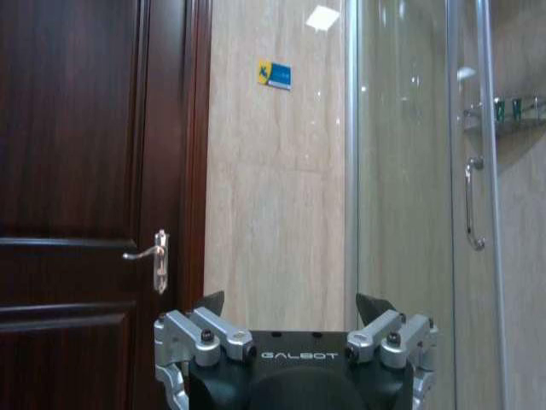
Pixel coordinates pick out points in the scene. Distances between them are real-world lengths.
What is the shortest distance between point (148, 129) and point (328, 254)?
0.690 meters

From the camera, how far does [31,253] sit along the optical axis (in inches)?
31.21

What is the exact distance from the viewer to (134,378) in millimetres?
859

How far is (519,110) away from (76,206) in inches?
72.19

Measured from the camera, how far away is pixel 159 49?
0.931 m

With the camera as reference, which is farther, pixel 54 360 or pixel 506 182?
pixel 506 182

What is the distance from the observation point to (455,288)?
659mm

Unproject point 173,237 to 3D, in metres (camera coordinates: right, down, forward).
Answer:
(-0.338, 0.071, 0.914)

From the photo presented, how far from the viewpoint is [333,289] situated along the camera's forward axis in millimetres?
1002

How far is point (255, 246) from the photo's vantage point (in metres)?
0.910

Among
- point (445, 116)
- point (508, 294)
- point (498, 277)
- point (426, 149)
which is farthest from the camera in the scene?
point (508, 294)

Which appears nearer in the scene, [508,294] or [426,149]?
[426,149]

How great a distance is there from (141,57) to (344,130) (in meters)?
0.732

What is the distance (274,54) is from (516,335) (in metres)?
1.406

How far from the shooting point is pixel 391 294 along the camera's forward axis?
866mm

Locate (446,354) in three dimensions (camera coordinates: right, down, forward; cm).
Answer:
(41.2, 26.5, 66.8)

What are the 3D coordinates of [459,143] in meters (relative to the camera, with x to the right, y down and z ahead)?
(0.451, -0.120, 0.680)

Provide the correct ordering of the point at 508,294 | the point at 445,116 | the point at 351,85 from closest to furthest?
the point at 445,116 < the point at 351,85 < the point at 508,294

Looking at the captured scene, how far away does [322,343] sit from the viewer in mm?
142

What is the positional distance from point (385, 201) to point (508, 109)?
3.008 ft

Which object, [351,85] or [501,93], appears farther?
[501,93]

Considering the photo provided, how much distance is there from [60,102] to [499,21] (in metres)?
1.959

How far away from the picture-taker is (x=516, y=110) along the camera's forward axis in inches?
51.29
